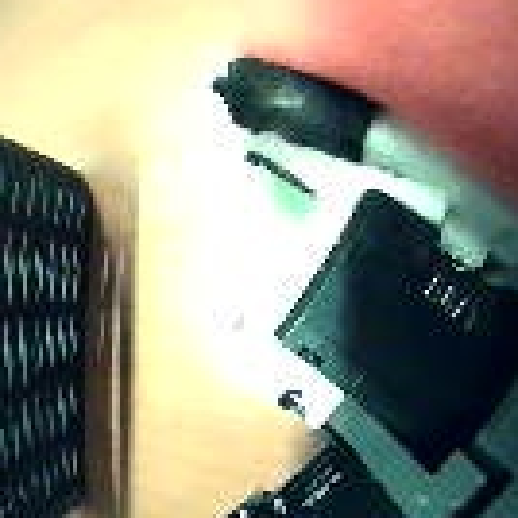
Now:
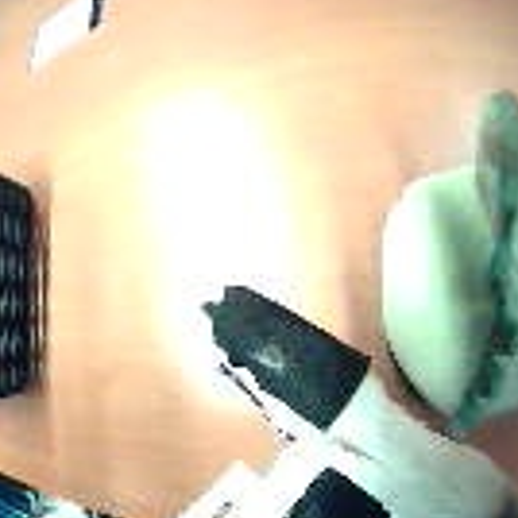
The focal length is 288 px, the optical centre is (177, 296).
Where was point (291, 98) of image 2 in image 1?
out of view
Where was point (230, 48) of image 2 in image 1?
out of view
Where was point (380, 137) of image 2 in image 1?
out of view
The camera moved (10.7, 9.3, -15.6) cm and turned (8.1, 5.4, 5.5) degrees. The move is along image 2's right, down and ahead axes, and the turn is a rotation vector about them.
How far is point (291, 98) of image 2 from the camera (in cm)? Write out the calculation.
Same point in image 1: out of view, so can't triangulate
Estimated depth ≈ 20.2 cm
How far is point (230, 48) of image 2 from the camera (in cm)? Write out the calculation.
Same point in image 1: out of view, so can't triangulate
Estimated depth ≈ 22.6 cm
